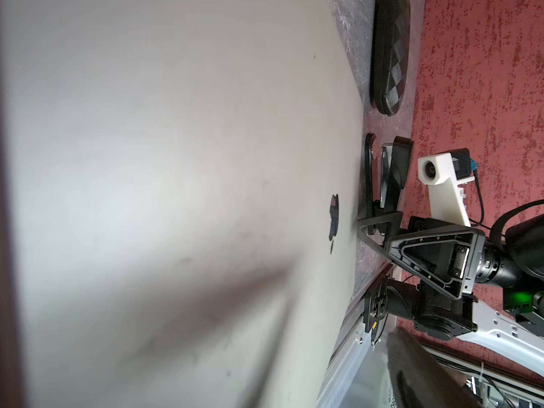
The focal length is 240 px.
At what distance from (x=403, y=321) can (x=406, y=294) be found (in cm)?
39.6

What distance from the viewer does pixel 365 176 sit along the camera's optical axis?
34.1 cm

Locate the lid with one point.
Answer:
(179,169)

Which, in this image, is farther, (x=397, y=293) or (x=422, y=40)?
(x=422, y=40)

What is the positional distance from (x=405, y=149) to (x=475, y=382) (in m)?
0.75

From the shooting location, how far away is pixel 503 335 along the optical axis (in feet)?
1.12

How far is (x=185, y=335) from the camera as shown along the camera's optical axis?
111mm

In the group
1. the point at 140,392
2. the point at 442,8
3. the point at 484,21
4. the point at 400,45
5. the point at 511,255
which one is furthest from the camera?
the point at 442,8

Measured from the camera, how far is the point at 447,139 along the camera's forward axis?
64.4cm

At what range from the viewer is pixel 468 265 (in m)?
0.21

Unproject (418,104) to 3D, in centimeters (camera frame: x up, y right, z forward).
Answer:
(28.1, 44.7, 68.6)

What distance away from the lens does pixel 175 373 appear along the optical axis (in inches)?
2.82

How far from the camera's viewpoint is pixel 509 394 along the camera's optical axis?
0.57m

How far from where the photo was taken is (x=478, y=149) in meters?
0.60

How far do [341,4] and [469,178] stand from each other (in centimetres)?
22.6

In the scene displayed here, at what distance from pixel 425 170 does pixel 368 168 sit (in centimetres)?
7.6

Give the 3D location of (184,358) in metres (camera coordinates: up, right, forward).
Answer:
(-0.043, -0.026, 0.076)

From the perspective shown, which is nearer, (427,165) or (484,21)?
(427,165)
